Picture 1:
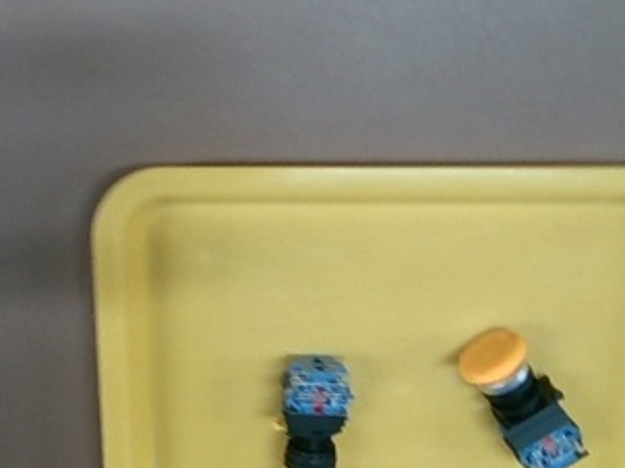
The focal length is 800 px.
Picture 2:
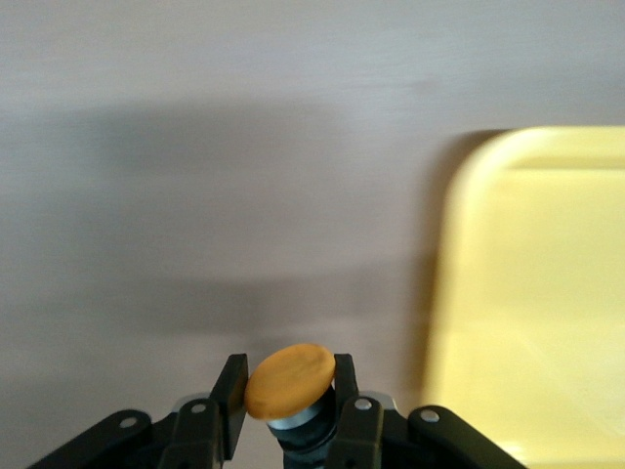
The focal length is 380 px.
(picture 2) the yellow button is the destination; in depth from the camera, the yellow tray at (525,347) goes closer
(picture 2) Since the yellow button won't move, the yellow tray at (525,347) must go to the left in the image to meet it.
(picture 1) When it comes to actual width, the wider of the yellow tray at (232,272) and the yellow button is the yellow tray.
